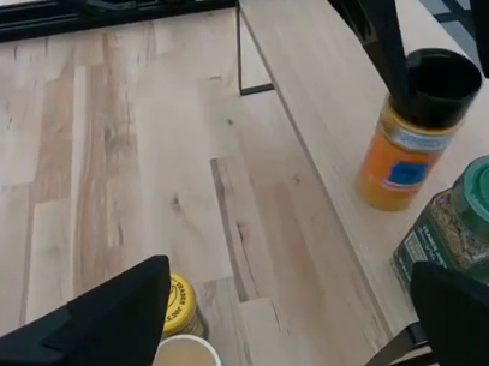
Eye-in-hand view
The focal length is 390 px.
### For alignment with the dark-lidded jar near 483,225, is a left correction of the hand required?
no

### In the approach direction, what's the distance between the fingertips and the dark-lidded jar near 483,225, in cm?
6.7 centimeters in the pointing direction.

